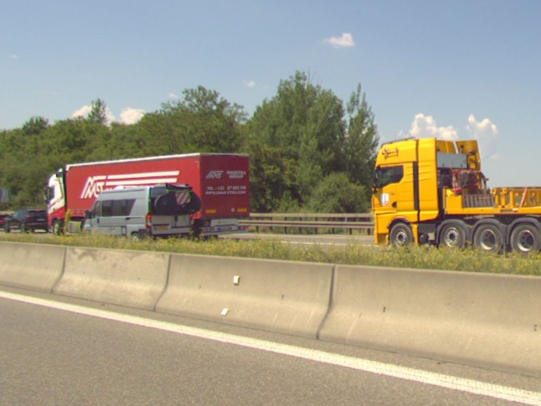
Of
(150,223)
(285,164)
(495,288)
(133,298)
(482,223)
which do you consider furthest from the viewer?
(285,164)

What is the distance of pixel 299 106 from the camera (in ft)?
225

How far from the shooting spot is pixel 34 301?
12.7 metres

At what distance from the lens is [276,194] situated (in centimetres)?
6178

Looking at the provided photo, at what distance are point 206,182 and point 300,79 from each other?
37.4 metres

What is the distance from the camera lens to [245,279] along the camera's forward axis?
9129 mm

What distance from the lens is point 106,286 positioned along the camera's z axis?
39.4 feet

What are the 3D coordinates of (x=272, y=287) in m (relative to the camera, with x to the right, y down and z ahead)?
(0.04, 0.99, 8.73)

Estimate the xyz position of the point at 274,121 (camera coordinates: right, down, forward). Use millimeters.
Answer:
(477, -7317, 66281)

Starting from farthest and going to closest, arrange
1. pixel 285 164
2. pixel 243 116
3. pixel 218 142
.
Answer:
1. pixel 218 142
2. pixel 243 116
3. pixel 285 164

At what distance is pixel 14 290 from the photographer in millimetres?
14395

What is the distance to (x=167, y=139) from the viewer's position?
226ft

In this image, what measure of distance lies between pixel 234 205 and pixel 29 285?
19.3 metres

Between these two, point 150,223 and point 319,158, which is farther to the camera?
point 319,158

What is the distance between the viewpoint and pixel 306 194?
61205 millimetres

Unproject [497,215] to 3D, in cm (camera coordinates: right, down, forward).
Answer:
(673, 37, 2018)

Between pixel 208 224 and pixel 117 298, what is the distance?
1693 cm

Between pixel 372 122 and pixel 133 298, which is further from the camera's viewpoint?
pixel 372 122

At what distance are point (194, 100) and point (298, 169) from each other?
11.3m

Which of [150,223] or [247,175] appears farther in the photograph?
[247,175]

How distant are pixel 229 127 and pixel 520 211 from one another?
49.3 m

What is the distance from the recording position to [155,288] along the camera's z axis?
35.5ft

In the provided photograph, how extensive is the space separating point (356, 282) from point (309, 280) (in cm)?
80
